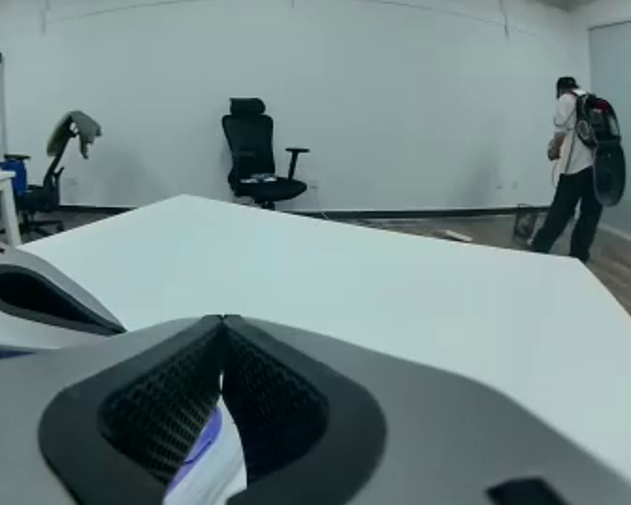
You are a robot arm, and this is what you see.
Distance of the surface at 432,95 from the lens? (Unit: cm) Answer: about 254.4 cm
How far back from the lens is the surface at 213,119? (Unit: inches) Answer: about 86.1 in
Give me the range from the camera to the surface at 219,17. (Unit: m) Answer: about 1.791 m
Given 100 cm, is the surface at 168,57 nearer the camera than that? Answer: no
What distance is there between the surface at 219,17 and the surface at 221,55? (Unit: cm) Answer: about 35.2 cm
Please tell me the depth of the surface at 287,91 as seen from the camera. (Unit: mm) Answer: about 2231 mm
